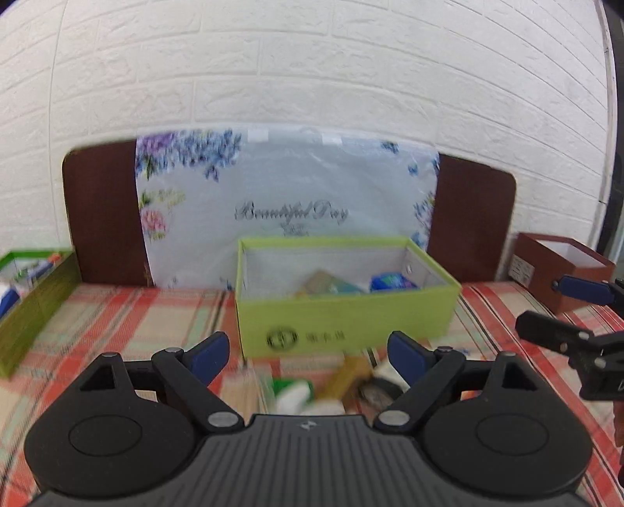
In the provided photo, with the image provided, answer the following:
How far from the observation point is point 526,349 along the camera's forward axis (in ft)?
1.15

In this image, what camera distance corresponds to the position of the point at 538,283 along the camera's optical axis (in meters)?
0.47

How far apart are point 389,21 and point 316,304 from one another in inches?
17.93

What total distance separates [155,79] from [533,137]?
28.91 inches

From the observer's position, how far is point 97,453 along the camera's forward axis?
39 mm

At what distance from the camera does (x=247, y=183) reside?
406mm

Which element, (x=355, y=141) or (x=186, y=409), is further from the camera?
(x=355, y=141)

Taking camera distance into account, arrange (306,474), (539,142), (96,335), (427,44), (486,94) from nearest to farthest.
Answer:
(306,474)
(96,335)
(427,44)
(486,94)
(539,142)

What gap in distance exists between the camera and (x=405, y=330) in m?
0.35

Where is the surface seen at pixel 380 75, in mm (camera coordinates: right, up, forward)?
(114, 297, 380)

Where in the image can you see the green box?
(343,312)

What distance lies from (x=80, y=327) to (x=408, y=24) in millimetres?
708

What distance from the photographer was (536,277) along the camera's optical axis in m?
0.47

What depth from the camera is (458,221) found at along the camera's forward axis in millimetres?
481

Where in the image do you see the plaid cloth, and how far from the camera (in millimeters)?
(129,324), 355 millimeters

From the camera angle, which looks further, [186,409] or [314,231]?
[314,231]

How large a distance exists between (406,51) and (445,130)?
15.5cm

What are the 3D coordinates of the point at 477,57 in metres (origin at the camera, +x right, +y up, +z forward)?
(0.314, 0.383, 0.369)

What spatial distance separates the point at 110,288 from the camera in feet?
1.41
